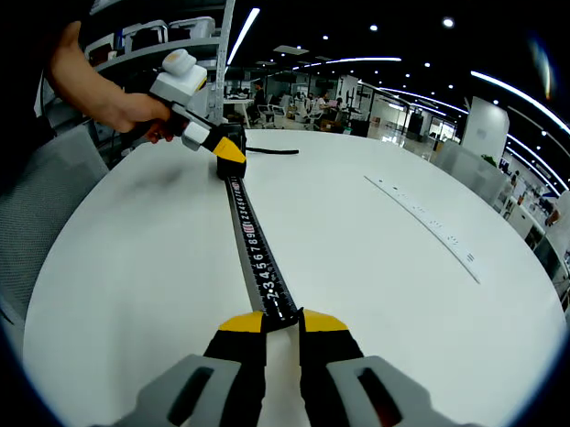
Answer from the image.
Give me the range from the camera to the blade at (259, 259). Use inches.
Approx. 6.2 inches.
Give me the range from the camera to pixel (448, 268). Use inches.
Approx. 7.0 inches.
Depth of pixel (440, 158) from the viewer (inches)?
Approx. 31.5 inches.
